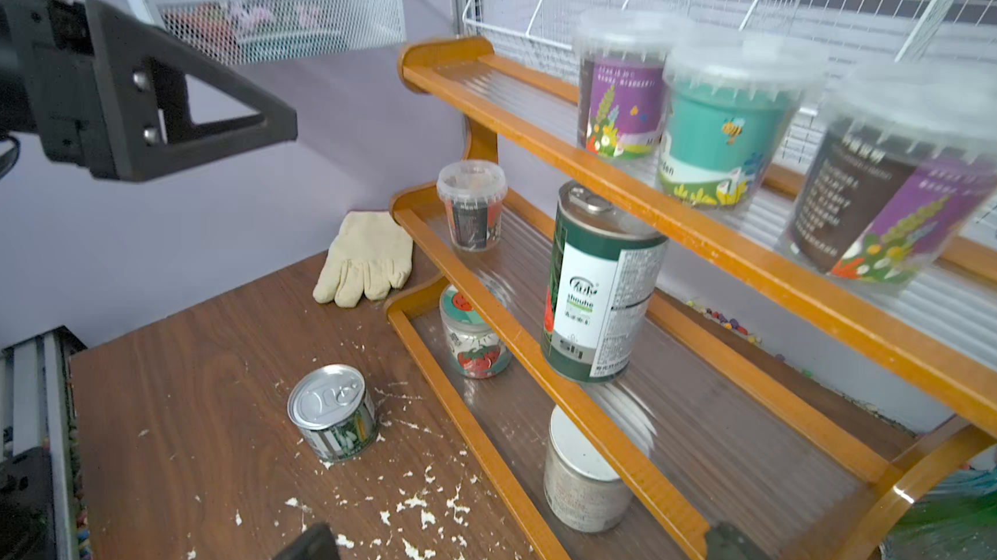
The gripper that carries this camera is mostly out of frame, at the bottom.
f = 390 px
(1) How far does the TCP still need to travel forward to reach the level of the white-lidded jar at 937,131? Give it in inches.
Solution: 2.9 inches
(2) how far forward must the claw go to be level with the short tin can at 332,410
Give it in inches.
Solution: 9.9 inches
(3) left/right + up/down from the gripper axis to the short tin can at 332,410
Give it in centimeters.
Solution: 19.1 centimeters left, 15.7 centimeters down
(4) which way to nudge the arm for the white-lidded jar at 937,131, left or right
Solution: Right
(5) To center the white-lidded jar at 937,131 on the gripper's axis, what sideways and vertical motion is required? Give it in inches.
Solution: 5.2 inches right, 3.3 inches up
